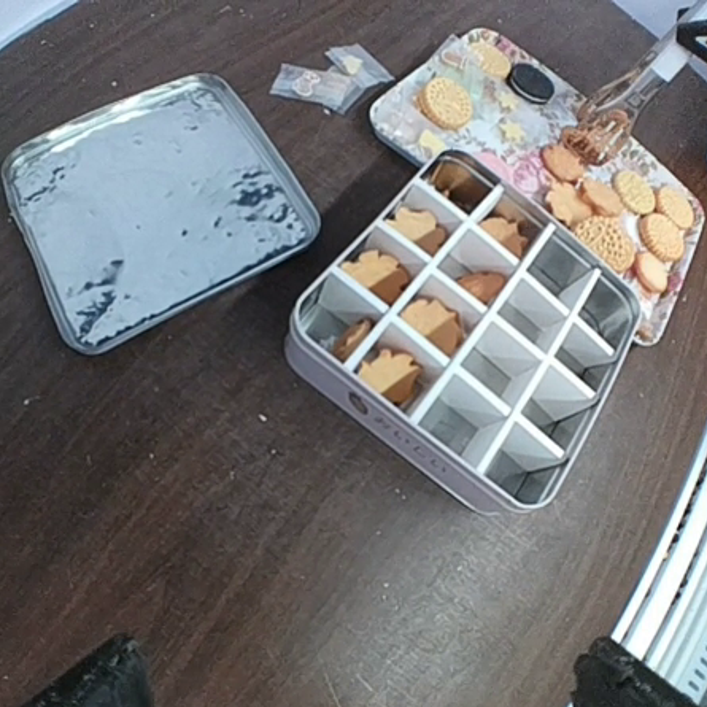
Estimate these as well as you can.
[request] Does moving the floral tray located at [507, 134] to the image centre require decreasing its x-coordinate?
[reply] Yes
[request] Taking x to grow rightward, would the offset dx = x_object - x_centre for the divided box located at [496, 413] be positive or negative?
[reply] Positive
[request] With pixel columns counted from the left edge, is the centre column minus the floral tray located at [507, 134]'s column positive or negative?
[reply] Negative
